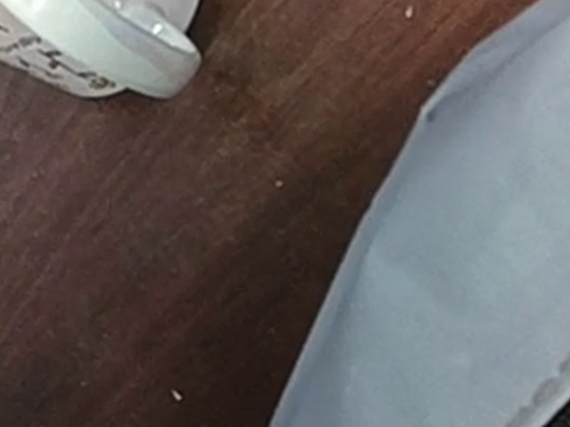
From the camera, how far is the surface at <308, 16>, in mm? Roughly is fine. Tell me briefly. Estimated at 263mm.
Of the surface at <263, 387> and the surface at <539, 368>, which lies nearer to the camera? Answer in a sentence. The closer one is the surface at <539, 368>.
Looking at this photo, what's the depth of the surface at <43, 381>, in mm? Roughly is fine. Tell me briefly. 285mm from the camera.
